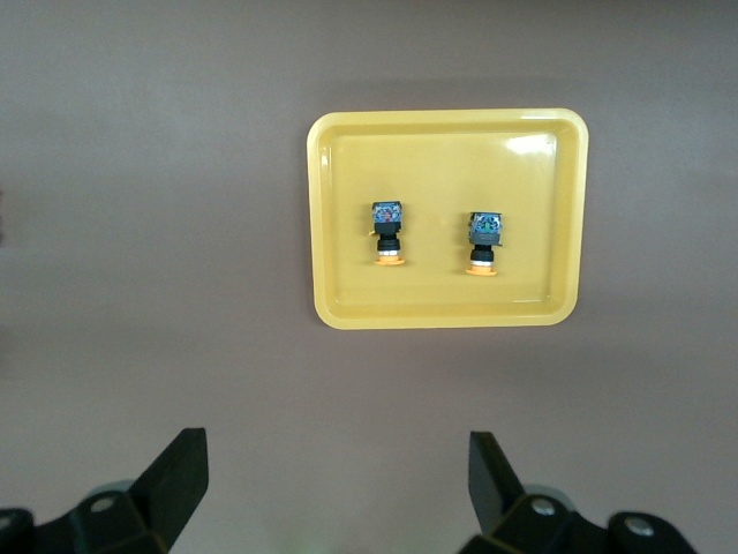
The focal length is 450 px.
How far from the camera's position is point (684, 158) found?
553mm

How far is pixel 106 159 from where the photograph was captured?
21.85 inches

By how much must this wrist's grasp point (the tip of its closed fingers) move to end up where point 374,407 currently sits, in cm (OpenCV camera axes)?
(1.4, 12.0, 45.7)

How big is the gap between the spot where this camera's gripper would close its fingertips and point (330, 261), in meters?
0.425

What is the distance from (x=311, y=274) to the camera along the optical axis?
0.584 m

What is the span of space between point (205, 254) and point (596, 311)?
0.521 meters

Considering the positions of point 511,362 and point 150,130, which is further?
point 511,362

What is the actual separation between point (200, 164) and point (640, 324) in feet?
2.011

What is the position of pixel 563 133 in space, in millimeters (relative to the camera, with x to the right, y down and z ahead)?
(233, -178, 541)

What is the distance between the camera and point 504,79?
1.757ft

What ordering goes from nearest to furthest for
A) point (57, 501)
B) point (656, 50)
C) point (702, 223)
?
point (656, 50)
point (702, 223)
point (57, 501)

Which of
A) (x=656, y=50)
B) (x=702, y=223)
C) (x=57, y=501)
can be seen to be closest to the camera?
(x=656, y=50)

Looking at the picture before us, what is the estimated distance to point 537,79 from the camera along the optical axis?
0.535m

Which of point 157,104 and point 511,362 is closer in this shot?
point 157,104

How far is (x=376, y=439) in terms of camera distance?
2.066 ft

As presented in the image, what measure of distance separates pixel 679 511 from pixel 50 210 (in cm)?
97.1

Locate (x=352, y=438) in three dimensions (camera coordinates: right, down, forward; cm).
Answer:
(-2.8, 22.5, 62.9)

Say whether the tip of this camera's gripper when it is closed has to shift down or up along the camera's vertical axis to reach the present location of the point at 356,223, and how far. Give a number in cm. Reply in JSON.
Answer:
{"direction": "up", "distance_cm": 13.1}

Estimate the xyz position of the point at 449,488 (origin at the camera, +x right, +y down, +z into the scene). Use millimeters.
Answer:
(112, 305, 645)

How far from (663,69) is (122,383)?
806 mm

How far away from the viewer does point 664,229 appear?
22.45 inches

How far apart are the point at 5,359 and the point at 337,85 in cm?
58.0

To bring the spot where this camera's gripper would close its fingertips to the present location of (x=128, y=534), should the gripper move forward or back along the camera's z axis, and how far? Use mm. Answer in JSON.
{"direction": "back", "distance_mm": 71}

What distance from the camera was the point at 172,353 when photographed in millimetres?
606

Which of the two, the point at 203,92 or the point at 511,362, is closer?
the point at 203,92

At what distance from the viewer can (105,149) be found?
55.2 cm

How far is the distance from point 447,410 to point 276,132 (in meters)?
0.433
